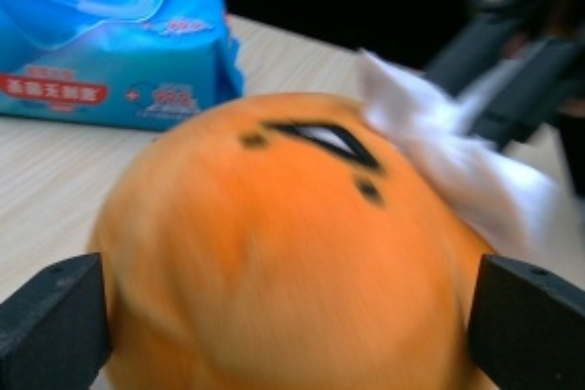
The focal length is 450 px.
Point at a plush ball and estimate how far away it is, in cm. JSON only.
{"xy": [292, 255], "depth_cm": 7.8}
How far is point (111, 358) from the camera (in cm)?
9.7
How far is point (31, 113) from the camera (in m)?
0.263
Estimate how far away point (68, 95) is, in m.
0.254
